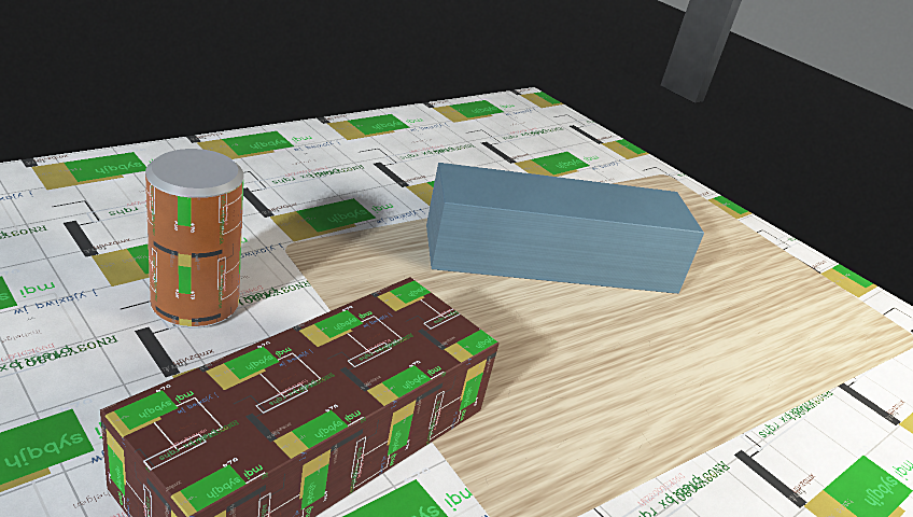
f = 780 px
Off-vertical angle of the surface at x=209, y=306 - 0°
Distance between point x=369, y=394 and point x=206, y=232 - 17.4cm
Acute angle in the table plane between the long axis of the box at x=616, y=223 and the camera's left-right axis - 5°
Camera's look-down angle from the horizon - 33°
